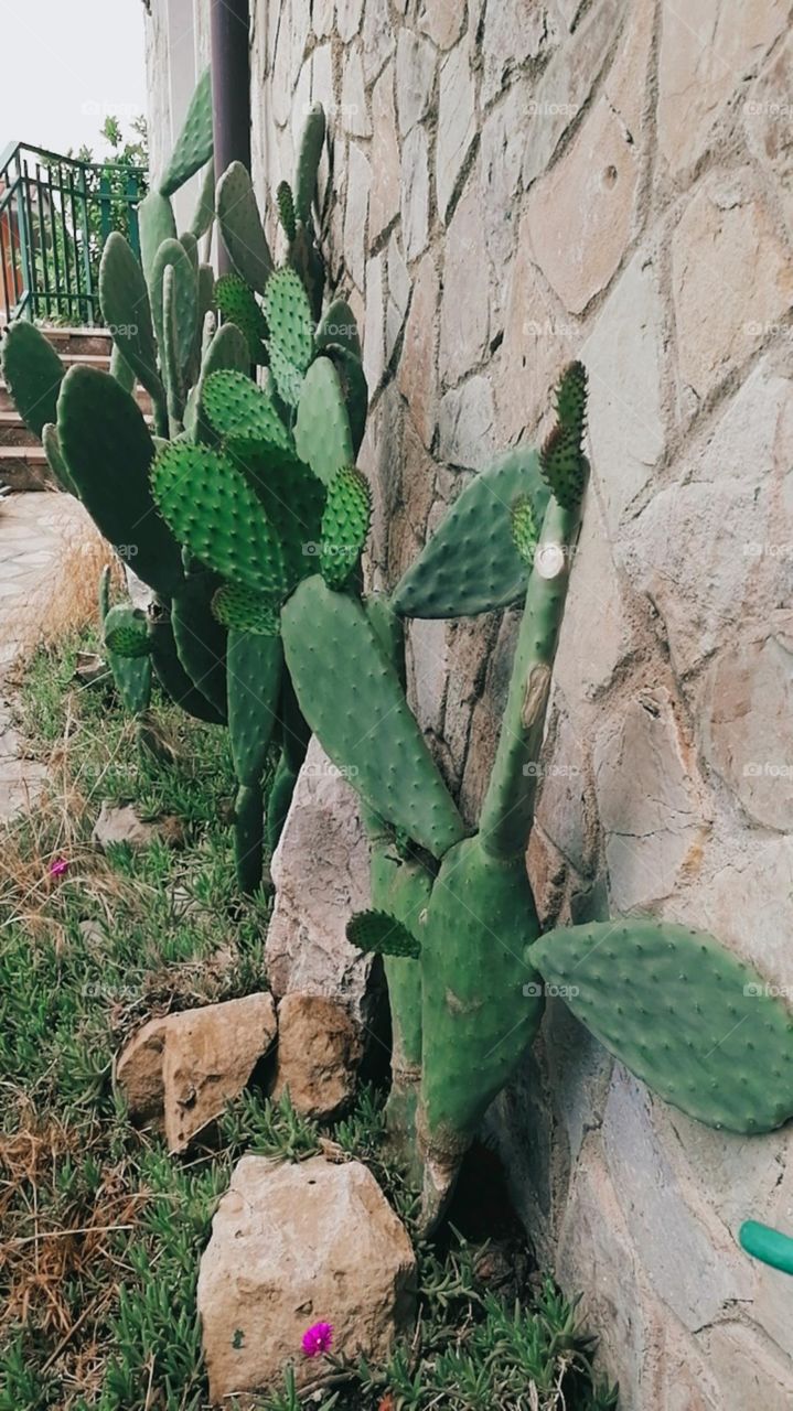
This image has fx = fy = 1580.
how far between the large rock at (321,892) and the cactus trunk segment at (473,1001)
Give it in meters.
0.54m
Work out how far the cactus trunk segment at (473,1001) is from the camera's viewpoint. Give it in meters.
1.55m
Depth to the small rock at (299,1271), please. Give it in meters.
1.61m
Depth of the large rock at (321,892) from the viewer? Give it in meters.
2.06m
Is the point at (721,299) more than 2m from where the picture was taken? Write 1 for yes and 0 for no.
0
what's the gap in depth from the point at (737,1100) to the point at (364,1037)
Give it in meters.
0.70m
